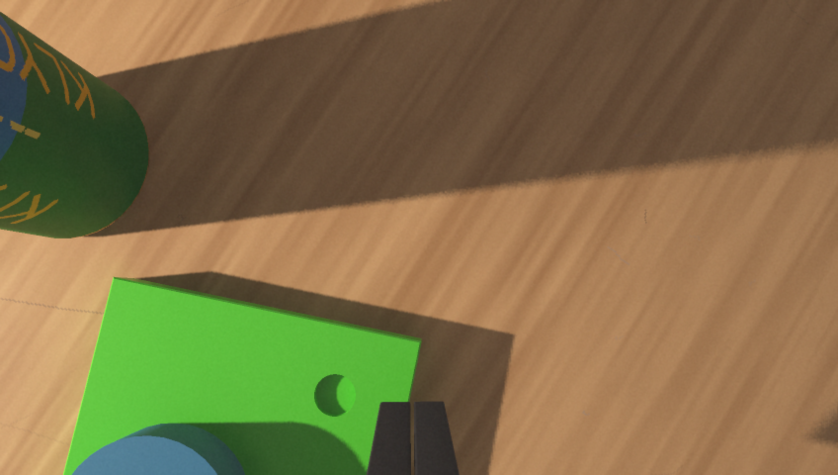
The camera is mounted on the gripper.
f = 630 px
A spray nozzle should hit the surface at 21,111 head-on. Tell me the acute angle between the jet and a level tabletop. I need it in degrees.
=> 0°.
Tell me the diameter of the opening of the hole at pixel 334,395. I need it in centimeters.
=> 1.2cm.
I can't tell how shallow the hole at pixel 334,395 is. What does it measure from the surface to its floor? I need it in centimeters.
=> 0.3cm.
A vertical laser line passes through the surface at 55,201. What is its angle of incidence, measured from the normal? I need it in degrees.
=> 90°.
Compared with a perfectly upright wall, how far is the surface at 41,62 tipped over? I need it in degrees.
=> 0°.
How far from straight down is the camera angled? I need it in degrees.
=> 6°.
